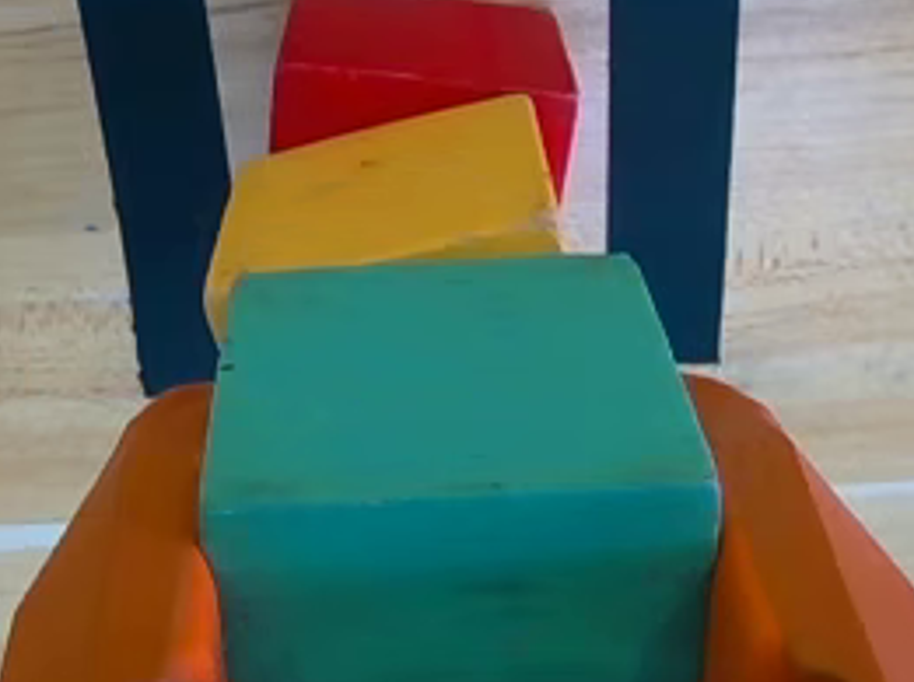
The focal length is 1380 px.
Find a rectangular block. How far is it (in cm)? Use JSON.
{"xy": [457, 463], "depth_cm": 11.1}
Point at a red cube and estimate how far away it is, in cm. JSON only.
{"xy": [372, 54], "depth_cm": 18.3}
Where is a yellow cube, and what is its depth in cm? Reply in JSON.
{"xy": [435, 187], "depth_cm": 15.7}
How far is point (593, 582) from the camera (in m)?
0.112
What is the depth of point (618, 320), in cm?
12.5
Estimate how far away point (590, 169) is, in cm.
22.5
